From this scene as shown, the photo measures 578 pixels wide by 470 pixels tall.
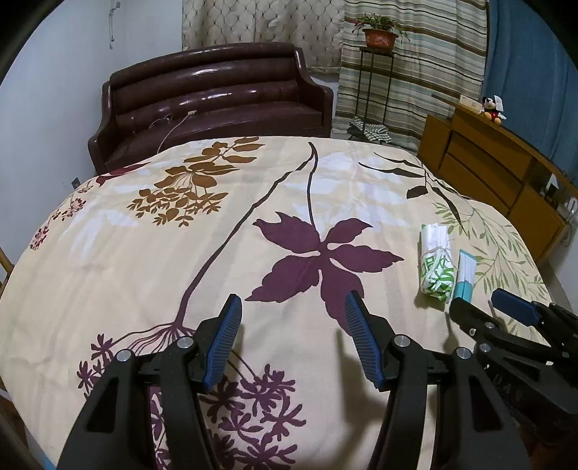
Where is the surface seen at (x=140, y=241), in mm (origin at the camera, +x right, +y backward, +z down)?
(-147, -185, 5)

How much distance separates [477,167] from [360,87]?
1.267m

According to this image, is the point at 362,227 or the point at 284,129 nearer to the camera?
the point at 362,227

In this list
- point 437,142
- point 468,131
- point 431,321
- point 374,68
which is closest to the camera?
point 431,321

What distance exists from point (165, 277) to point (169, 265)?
1.3cm

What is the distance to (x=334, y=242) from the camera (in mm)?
188

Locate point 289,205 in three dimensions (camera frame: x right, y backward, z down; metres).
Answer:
(0.001, -0.226, -0.030)

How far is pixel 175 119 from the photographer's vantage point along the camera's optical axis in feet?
4.728

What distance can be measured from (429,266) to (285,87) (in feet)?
6.839

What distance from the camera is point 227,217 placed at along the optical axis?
0.212m

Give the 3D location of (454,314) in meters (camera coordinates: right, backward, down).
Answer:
(0.119, -0.120, 0.056)

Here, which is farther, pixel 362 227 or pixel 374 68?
pixel 374 68

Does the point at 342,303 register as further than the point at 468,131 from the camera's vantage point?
No

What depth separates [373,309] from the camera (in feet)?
0.467

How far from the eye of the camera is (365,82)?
1.601 metres

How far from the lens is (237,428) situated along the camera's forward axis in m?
0.085

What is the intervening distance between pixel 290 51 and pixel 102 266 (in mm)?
2287

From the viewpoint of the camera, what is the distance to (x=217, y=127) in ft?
4.298

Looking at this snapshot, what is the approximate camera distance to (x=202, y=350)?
7.1cm

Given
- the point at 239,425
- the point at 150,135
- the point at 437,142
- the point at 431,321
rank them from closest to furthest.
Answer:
the point at 239,425 → the point at 431,321 → the point at 150,135 → the point at 437,142

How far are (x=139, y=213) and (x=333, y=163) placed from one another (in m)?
0.280

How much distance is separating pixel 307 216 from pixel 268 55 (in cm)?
214.9

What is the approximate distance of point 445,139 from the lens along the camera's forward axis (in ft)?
4.046
